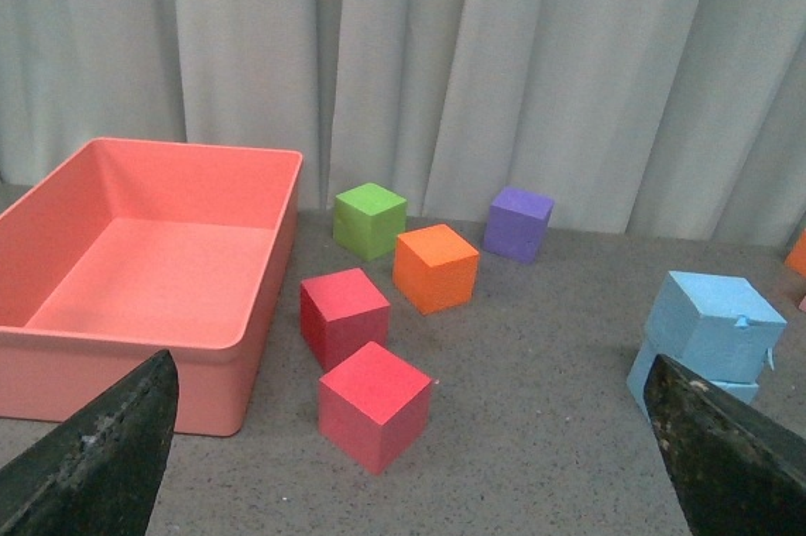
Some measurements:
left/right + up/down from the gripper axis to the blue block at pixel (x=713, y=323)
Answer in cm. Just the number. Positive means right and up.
(24.3, -16.3)
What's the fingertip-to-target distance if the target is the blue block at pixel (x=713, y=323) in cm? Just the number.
37.9
